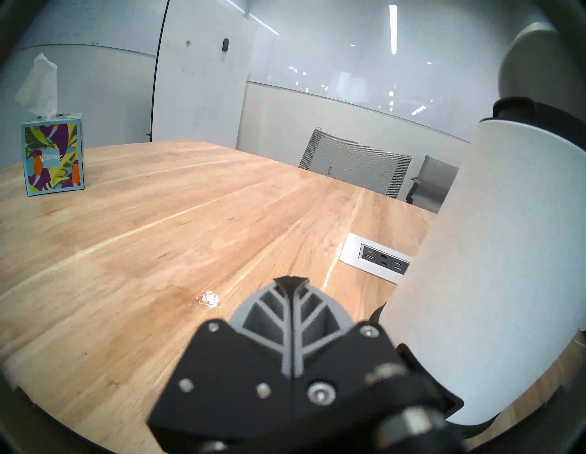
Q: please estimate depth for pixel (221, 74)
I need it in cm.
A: 214 cm.
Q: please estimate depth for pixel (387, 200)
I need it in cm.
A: 81 cm.
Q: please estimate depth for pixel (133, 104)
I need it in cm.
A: 171 cm.
